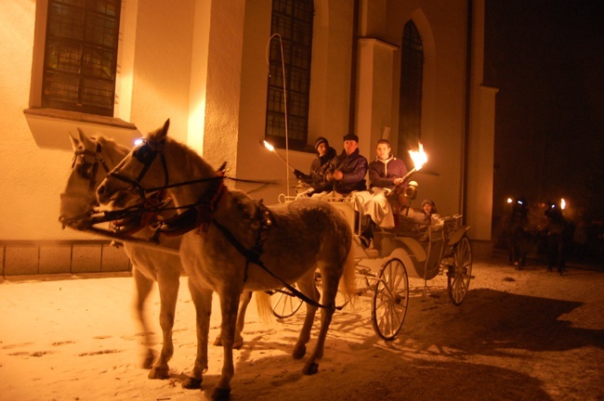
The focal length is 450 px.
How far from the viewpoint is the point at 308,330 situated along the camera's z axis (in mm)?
4816

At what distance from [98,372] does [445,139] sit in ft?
48.5

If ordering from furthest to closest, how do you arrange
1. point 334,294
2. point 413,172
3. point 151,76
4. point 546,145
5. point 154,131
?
point 546,145, point 151,76, point 413,172, point 334,294, point 154,131

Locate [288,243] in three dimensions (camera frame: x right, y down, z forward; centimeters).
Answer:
(-12, 39, 410)

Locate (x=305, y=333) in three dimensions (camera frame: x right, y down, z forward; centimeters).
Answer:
(3, 142, 480)

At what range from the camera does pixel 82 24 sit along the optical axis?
29.1ft

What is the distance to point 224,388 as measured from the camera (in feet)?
11.5

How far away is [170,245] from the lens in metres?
4.02

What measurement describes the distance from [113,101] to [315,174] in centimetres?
497

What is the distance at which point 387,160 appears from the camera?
6.86m

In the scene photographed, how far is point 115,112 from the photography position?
30.1 ft

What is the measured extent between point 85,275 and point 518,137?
31.0 m

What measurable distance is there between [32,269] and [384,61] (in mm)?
10504

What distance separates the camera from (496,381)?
4.27 m

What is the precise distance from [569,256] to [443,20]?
35.2 ft

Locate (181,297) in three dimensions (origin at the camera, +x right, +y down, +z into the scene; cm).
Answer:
(-193, 156, 725)

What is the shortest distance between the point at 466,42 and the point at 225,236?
16.3 meters

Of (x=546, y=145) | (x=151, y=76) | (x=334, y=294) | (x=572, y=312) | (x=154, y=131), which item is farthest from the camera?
(x=546, y=145)

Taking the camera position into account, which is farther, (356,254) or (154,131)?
(356,254)

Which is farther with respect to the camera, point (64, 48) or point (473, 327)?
point (64, 48)

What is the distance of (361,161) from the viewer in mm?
6430

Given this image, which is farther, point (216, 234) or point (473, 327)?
point (473, 327)

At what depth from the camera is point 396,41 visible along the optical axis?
1474 centimetres
